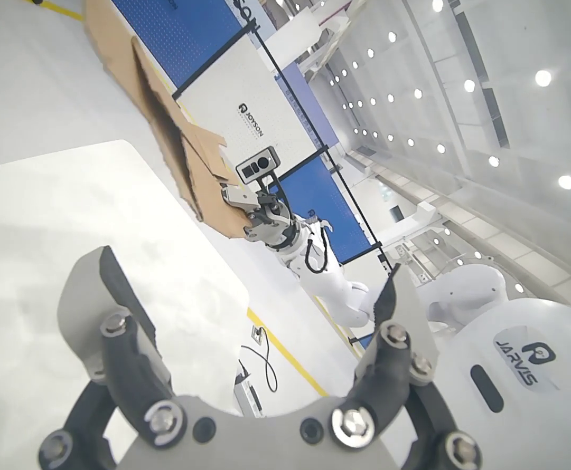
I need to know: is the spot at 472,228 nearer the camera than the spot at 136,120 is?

No

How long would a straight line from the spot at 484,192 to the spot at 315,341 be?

4.88 metres

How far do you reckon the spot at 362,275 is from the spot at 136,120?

3.32 metres

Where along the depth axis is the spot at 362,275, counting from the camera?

3.78 metres

